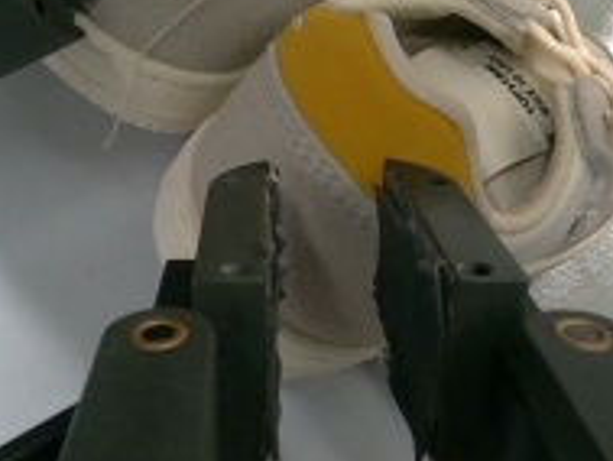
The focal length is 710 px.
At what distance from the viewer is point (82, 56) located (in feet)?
0.463

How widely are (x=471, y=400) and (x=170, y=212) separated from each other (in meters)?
0.070

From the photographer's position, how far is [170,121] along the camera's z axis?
15.2 cm

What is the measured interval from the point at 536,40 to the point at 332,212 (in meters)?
0.058

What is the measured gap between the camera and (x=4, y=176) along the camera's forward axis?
0.515 ft

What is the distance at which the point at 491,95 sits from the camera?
5.00 inches

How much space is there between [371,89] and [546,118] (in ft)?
0.166

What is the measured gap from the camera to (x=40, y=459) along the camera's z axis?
6.3 centimetres

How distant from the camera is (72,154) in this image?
0.544 ft

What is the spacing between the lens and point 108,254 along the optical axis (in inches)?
6.29

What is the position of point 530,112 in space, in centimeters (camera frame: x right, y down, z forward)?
(4.1, -2.2, 12.9)

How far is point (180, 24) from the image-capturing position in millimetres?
133

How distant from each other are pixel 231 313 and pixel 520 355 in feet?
0.095

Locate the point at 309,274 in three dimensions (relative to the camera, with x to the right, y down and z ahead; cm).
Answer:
(0.0, 0.6, 10.8)

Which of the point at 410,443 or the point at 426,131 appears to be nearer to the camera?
the point at 426,131

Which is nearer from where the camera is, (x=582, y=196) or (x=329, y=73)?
(x=329, y=73)

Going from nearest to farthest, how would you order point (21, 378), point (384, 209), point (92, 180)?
point (384, 209) → point (21, 378) → point (92, 180)

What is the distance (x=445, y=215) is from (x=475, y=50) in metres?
0.058

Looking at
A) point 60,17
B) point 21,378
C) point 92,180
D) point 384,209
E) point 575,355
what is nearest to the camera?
point 575,355

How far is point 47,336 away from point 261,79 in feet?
0.257

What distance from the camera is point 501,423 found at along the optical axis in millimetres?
78

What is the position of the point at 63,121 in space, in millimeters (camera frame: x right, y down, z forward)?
(-60, -27, 168)

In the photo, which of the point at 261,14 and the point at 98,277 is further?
the point at 98,277
